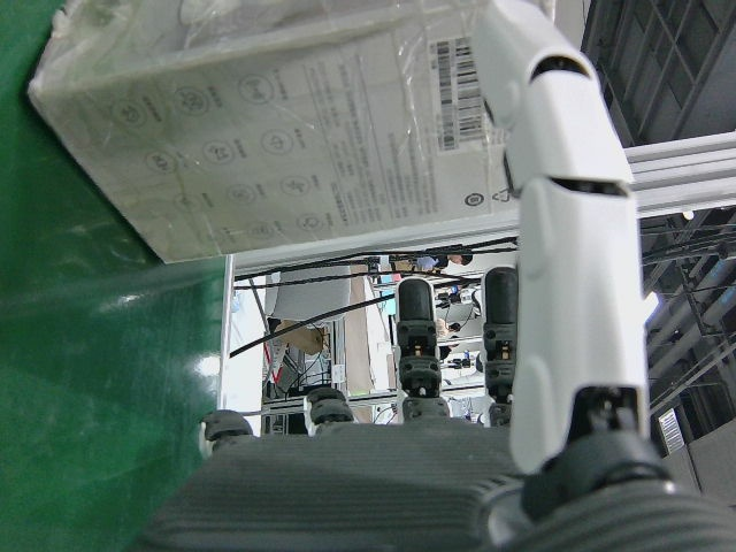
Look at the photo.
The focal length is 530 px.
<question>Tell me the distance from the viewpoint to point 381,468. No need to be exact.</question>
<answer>Point 381,468 sits about 9 cm away.</answer>
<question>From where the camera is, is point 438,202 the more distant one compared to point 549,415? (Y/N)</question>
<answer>Y</answer>
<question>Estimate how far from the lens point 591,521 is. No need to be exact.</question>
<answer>About 7 cm.</answer>
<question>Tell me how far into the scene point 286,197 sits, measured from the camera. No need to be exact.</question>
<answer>20 cm, roughly.</answer>
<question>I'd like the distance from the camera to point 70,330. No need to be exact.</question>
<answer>That's 17 cm.</answer>
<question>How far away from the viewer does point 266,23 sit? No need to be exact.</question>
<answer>15 cm from the camera.</answer>
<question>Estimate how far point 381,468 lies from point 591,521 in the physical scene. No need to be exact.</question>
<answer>Estimated: 4 cm.</answer>
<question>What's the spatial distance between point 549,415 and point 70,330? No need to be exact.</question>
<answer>Close to 15 cm.</answer>
